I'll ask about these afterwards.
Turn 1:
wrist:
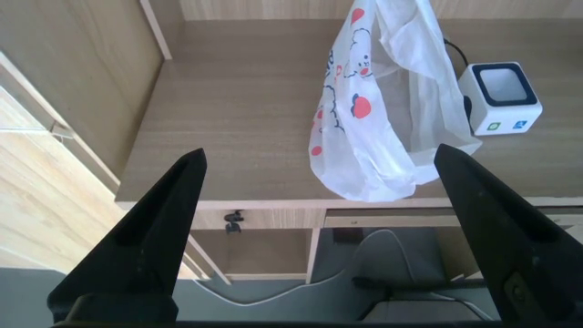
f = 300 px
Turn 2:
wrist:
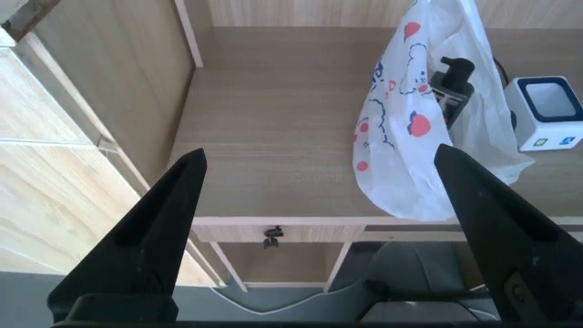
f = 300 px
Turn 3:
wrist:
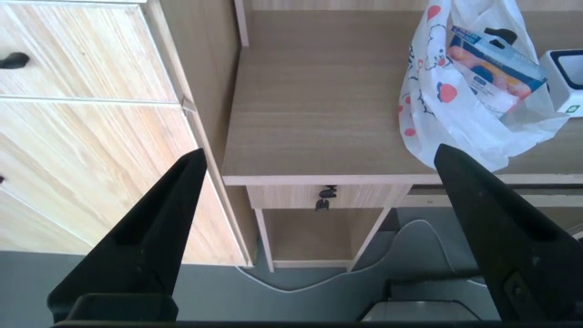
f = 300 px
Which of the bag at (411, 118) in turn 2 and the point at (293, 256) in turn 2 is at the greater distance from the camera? the point at (293, 256) in turn 2
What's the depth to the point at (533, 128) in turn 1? 0.534 m
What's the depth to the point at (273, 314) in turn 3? 1.032 m
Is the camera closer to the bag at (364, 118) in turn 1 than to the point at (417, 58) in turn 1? yes
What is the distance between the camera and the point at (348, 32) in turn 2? 0.690 m
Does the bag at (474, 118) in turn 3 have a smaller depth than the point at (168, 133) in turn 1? yes
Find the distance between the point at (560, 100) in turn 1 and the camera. 0.574 m
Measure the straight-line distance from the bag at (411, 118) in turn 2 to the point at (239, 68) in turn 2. 0.384 m
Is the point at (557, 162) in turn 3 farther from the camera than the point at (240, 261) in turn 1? no
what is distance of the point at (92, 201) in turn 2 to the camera 0.500 m
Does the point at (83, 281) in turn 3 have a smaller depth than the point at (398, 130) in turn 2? yes
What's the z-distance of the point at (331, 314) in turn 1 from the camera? 1.025 m
